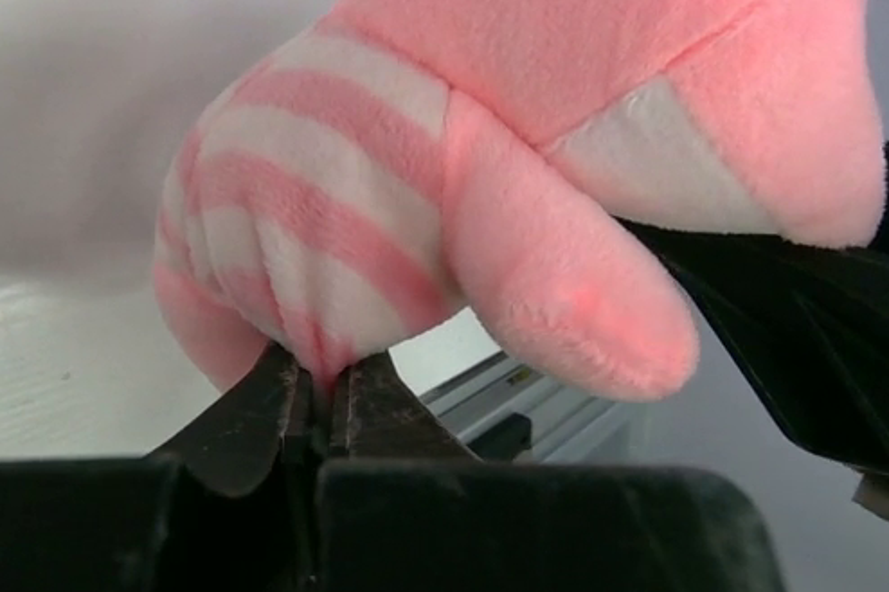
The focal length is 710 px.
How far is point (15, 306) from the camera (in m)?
0.21
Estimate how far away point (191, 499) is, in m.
0.04
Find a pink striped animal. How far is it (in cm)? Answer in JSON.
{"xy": [601, 24], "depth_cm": 10.3}
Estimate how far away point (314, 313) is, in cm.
11.0
